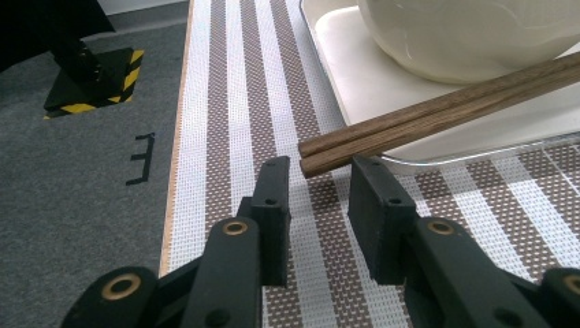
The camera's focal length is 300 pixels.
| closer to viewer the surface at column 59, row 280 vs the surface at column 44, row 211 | The surface at column 59, row 280. |
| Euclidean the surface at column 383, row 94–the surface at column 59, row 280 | 0.946 m. |
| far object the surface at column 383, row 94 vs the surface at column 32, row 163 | The surface at column 32, row 163. |
